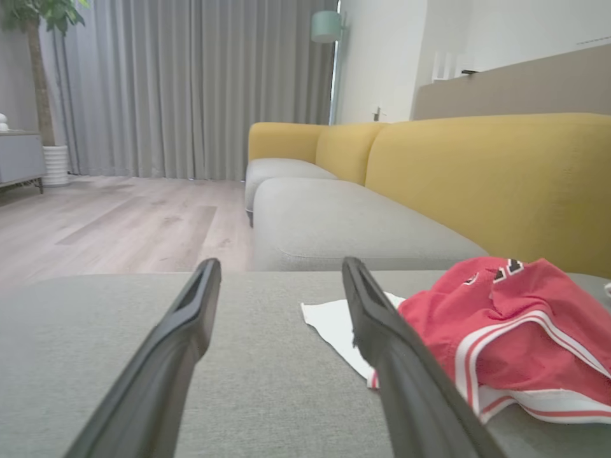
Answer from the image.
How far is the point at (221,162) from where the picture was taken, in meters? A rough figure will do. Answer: 3.57 m.
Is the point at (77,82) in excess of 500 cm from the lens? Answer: No.
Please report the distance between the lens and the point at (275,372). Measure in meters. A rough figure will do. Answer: 0.27 m.
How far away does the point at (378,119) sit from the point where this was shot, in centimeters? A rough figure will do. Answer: 236 cm.
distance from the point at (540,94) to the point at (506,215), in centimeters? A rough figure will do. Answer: 60 cm.
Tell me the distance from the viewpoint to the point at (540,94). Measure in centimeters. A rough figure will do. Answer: 111 cm.
